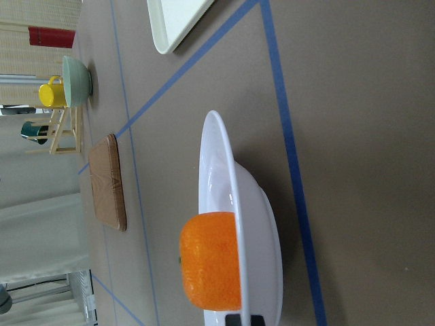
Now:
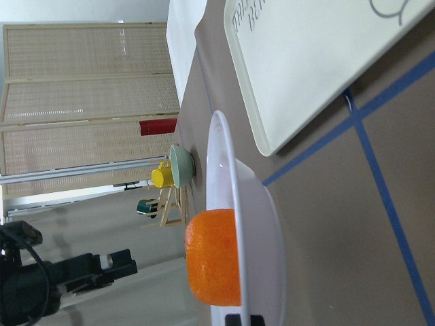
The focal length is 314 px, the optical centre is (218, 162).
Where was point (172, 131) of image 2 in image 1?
[70, 45]
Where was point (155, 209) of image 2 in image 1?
[45, 134]
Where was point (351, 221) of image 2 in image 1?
[242, 121]
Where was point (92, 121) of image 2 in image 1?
out of view
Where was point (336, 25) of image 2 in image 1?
out of view
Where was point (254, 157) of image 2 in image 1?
[152, 62]
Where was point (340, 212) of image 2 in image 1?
[233, 112]
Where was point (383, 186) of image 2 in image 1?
[279, 73]
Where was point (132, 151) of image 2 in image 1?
[23, 69]
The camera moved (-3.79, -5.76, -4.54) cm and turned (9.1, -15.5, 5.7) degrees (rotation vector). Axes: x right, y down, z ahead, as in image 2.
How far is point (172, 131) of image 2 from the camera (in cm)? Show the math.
Match in image 1: (70, 45)
Lens distortion: small
Without the rotation = (70, 45) rotated by (-9.1, 15.5, -5.7) degrees = (161, 116)
Disparity in y = 116 - 131 = -15 px
Pixels from centre = 116 - 162 = -46 px
Depth = (focal length * move down - pixels from centre * move ahead) / disparity = (314 * (-5.76) - (-46) * (-4.54)) / (-15) = (-1808.64 - 208.84) / (-15) = -2017.48 / (-15) = 134.5 cm
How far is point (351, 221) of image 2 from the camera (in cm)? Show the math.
Match in image 1: (242, 121)
Lens distortion: small
Without the rotation = (242, 121) rotated by (-9.1, 15.5, -5.7) degrees = (329, 164)
Disparity in y = 164 - 221 = -57 px
Pixels from centre = 164 - 162 = 2 px
Depth = (focal length * move down - pixels from centre * move ahead) / disparity = (314 * (-5.76) - 2 * (-4.54)) / (-57) = (-1808.64 - (-9.08)) / (-57) = -1799.56 / (-57) = 31.6 cm
